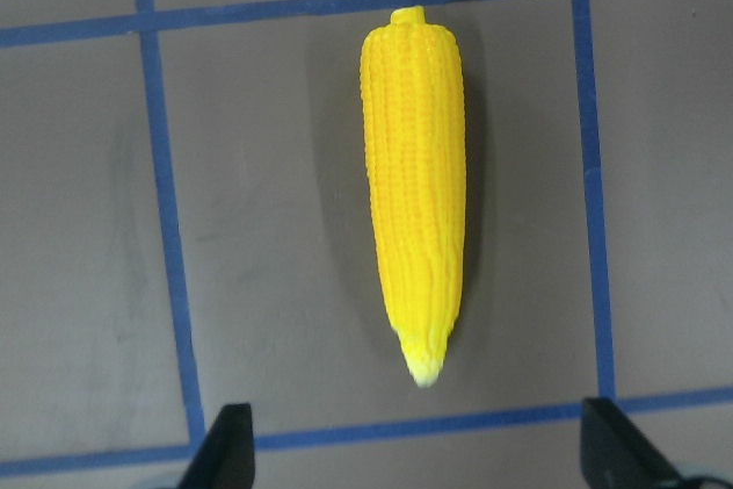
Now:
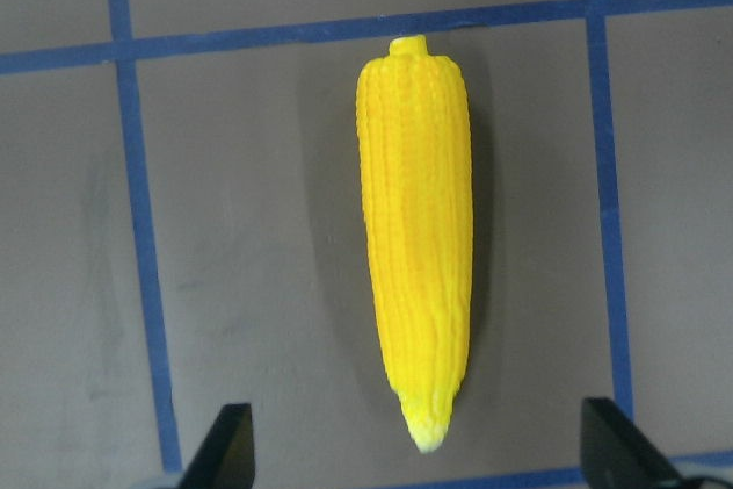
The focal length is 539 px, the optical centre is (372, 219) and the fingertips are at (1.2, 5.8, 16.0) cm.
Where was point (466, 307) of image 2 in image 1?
[460, 252]
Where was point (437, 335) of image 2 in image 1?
[433, 276]
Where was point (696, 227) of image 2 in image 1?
[672, 185]
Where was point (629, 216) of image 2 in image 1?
[610, 175]
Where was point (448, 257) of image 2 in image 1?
[443, 206]
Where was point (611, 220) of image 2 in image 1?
[594, 178]
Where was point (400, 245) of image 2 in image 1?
[400, 194]
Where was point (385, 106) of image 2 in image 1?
[386, 69]
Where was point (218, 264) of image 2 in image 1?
[234, 218]
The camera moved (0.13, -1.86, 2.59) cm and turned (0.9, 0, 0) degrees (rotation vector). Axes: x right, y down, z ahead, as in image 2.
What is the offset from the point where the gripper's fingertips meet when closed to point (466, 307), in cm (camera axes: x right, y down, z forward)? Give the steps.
Match in image 1: (460, 252)
Lens distortion: small
Without the rotation = (460, 252) rotated by (-0.9, 0, 0) degrees = (460, 261)
Parallax in y = 261 − 307 = -46 px
Pixels from centre = 261 − 219 = 42 px
Depth = (focal length × move down − pixels from centre × move ahead) / parallax = (539 × (-1.86) − 42 × 2.59) / (-46) = (-1002.54 − 108.78) / (-46) = -1111.32 / (-46) = 24.2 cm
Right of the camera = (x − centre x) × depth / focal length = (466 − 372) × 24.2 / 539 = 4.2 cm
Down from the camera = (y − centre y) × depth / focal length = (307 − 219) × 24.2 / 539 = 4.0 cm
From the fingertips = (right, down, depth) − fingertips = (4.2, 4.0, 24.2) − (1.2, 5.8, 16.0) = (3.0, -1.8, 8.2) cm
Would closing now pinch that exact spot? no
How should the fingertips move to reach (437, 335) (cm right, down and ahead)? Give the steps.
Match in image 1: (433, 276)
Lens distortion: small
Without the rotation = (433, 276) rotated by (-0.9, 0, 0) degrees = (433, 285)
Parallax in y = 285 − 335 = -50 px
Pixels from centre = 285 − 219 = 66 px
Depth = (focal length × move down − pixels from centre × move ahead) / parallax = (539 × (-1.86) − 66 × 2.59) / (-50) = (-1002.54 − 170.94) / (-50) = -1173.48 / (-50) = 23.5 cm
Right of the camera = (x − centre x) × depth / focal length = (437 − 372) × 23.5 / 539 = 2.8 cm
Down from the camera = (y − centre y) × depth / focal length = (335 − 219) × 23.5 / 539 = 5.1 cm
From the fingertips = (right, down, depth) − fingertips = (2.8, 5.1, 23.5) − (1.2, 5.8, 16.0) = (1.6, -0.7, 7.5) cm
Would closing now pinch that exact spot? no
